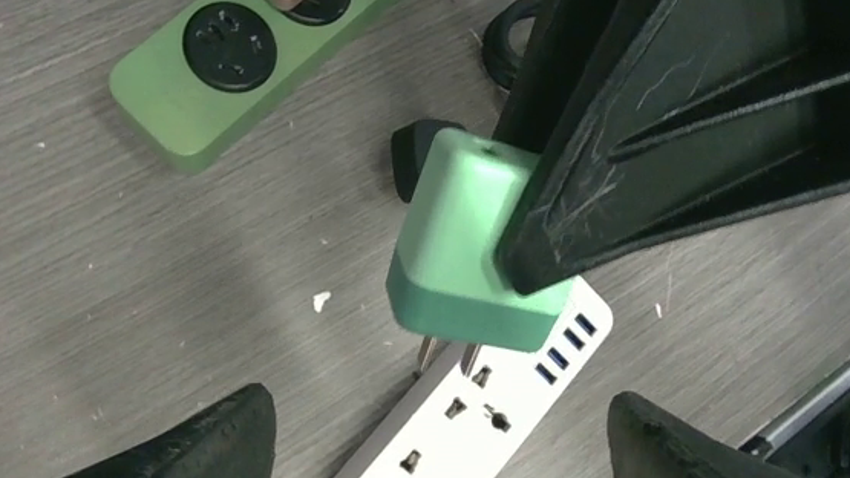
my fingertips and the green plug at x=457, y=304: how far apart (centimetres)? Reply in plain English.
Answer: Distance from the fingertips to the green plug at x=457, y=304: 2.3 cm.
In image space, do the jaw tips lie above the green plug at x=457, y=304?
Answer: No.
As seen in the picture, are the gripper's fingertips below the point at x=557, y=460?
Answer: No.
